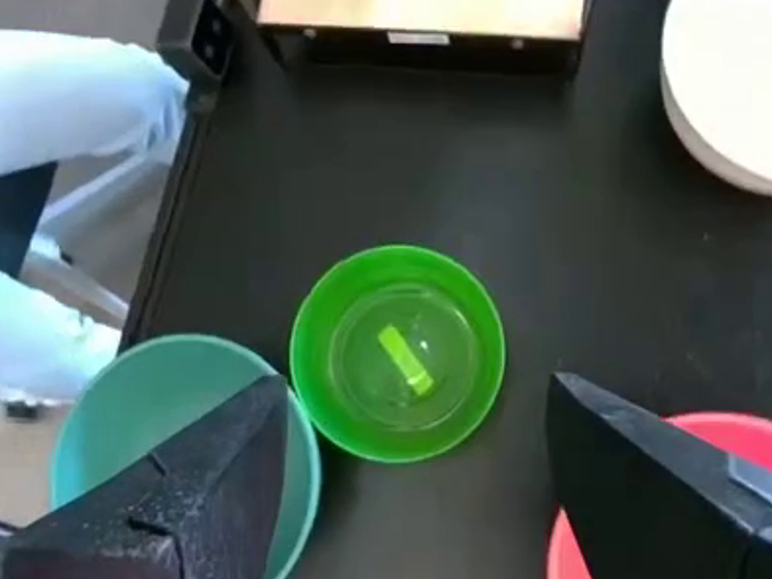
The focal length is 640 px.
Operator: Stitching this image onto the left end of a panorama, would the teal bowl seen at (166, 383) sit nearer the stitch line than the far edge?
Robot: no
Operator: If this photo were printed as a transparency, would the teal bowl seen at (166, 383) appear on the left or right when viewed face-up?
Robot: left
